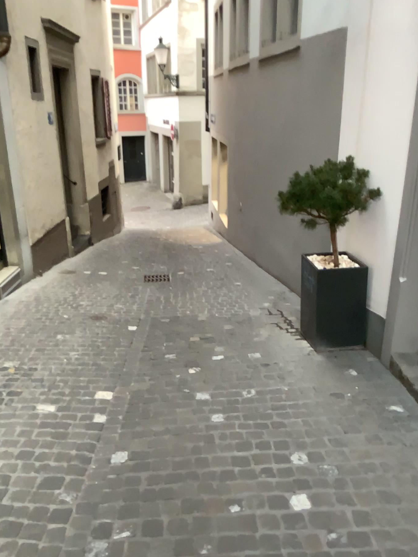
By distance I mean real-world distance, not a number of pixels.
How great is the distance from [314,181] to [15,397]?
2674 millimetres

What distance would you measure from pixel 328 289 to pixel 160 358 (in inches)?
57.2

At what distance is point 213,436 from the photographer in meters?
2.76

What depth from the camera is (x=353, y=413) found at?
9.62 feet

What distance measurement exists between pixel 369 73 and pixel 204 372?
262 centimetres

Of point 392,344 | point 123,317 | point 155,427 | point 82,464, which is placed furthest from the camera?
point 123,317

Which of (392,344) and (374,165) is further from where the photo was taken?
(374,165)

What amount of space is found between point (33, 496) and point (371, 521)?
4.99ft

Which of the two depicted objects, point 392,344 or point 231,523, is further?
point 392,344

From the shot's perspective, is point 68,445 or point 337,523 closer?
point 337,523

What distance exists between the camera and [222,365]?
12.4 feet

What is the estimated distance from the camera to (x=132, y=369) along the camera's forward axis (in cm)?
372

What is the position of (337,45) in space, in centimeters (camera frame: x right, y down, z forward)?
(115, -208, 434)

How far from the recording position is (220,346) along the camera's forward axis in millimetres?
4167

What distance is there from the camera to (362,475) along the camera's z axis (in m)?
2.36

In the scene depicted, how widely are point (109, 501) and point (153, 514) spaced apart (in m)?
0.24

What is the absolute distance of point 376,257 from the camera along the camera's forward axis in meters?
3.67

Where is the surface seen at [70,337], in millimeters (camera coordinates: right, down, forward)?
(-1238, 530, 4359)

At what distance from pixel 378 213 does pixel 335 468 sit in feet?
6.44

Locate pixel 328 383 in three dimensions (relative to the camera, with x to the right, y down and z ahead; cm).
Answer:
(82, 73, 336)

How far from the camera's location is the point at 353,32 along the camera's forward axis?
394 centimetres

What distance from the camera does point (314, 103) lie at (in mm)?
4873

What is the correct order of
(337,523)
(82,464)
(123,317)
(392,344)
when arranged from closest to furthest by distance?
(337,523), (82,464), (392,344), (123,317)
